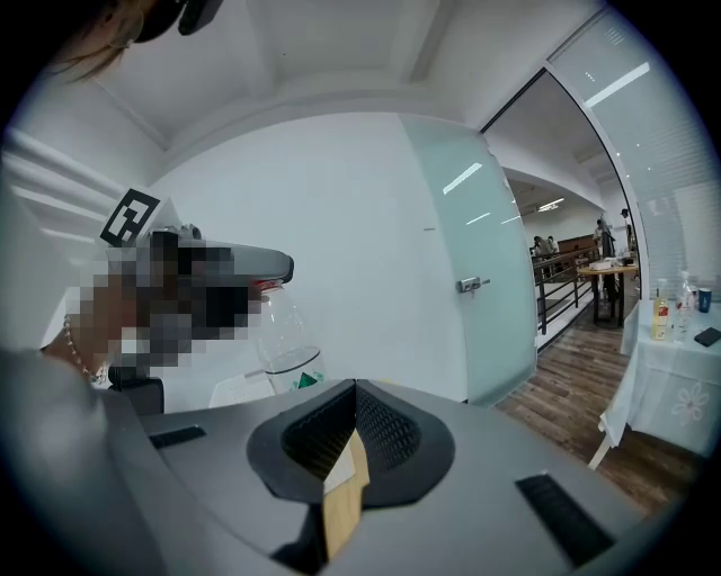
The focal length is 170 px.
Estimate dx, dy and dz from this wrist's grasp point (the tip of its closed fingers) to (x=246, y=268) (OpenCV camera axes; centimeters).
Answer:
(-8.7, -7.4, 2.0)

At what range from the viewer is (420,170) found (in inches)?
40.28

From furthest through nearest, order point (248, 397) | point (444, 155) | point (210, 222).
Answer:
point (444, 155) > point (210, 222) > point (248, 397)

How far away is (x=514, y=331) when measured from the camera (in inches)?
39.69

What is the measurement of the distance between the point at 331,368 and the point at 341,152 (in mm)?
1411

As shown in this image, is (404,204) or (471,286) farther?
(404,204)

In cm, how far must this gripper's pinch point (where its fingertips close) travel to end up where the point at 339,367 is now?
95.7

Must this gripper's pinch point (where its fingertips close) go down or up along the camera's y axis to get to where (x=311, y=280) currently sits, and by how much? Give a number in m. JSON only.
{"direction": "up", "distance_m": 0.127}

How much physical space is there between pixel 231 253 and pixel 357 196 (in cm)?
103.4

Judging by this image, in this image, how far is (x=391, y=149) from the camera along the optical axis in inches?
39.21

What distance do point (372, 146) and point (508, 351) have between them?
1.808m

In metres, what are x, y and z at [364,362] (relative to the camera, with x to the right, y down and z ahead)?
(0.036, 0.422, 0.990)

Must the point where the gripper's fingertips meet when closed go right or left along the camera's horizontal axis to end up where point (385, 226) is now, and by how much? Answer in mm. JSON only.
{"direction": "right", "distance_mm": 175}

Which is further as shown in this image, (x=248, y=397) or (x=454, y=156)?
(x=454, y=156)

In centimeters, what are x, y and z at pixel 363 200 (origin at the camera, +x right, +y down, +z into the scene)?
(3.0, -57.9, 97.7)

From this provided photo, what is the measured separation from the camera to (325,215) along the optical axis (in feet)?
3.120

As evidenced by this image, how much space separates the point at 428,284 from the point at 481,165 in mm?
1139

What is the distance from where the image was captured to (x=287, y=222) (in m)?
0.924

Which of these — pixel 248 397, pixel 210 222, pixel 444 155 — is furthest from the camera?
pixel 444 155

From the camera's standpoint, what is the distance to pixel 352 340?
3.213 feet

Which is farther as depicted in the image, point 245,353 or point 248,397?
point 245,353

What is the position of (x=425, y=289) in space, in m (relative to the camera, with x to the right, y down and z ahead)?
(0.422, -0.025, 1.032)

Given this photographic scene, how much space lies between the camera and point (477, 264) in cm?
97.5

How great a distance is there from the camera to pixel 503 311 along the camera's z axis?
0.992 m

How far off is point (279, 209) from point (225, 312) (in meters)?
0.977

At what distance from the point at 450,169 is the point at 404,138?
1.375 feet

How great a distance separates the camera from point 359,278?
3.220ft
